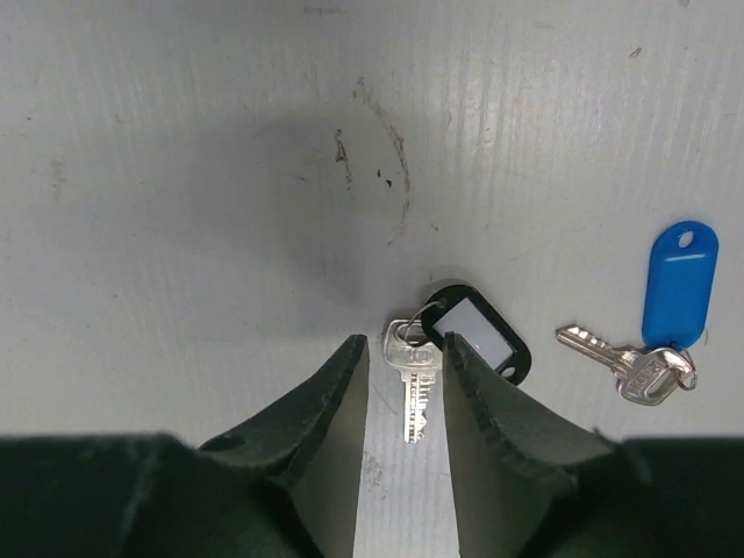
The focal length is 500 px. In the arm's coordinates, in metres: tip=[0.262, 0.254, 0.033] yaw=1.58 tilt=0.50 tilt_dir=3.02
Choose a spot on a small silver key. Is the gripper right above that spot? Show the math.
Small silver key: pixel (416, 360)
Where the gripper would land: (401, 321)
Gap right in the image ~ 0.005 m
Gap up in the image ~ -0.015 m
Image right, in the arm's axes = (cos(yaw), sin(yaw)) = (cos(1.58), sin(1.58)) = (-0.009, 1.000)
Image up, in the arm's axes = (-sin(yaw), cos(yaw)) = (-1.000, -0.009)
Move = gap right * image right + gap up * image up = 0.005 * (-0.009, 1.000) + (-0.015) * (-1.000, -0.009) = (0.015, 0.005) m
Target = tip + move = (0.262, 0.254) + (0.015, 0.005) = (0.277, 0.259) m
Distance to move = sqrt(0.015**2 + 0.005**2) = 0.016 m
Lined up (within 0.02 m)? 0.016 < 0.02, so yes
